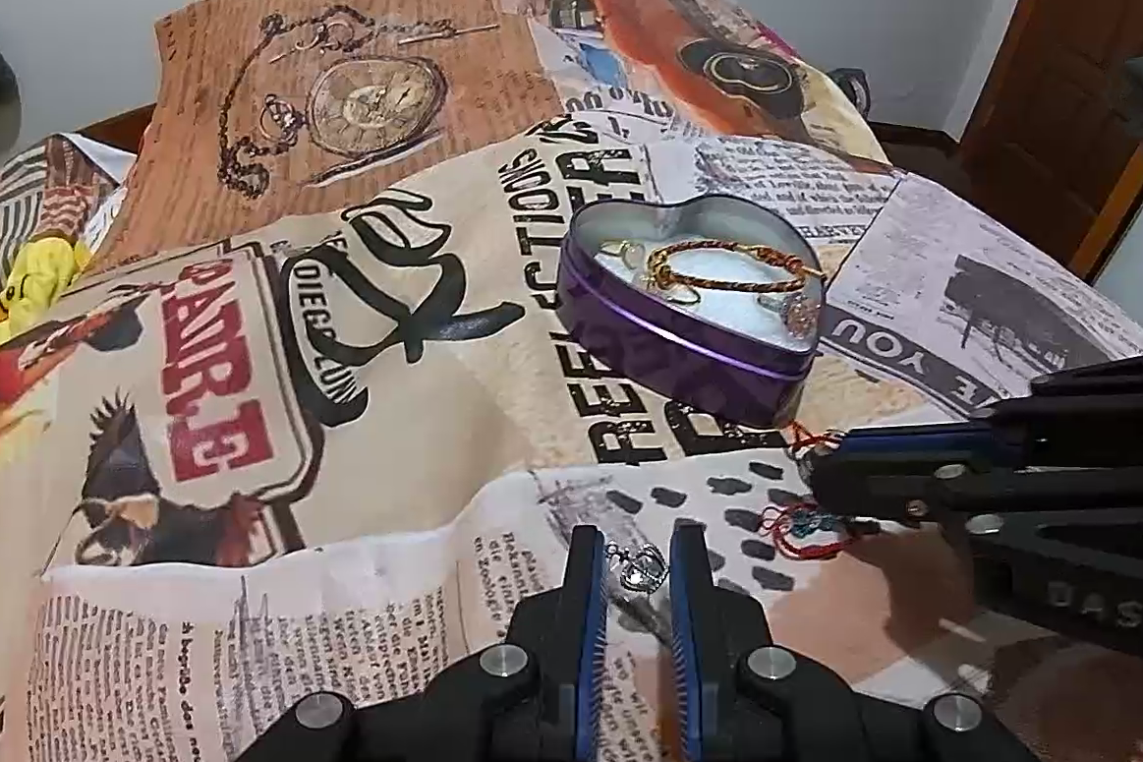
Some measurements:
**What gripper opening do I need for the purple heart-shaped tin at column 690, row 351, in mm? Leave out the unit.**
92

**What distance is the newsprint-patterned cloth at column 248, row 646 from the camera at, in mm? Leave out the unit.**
123

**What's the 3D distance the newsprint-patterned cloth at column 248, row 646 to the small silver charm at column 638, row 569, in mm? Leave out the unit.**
108

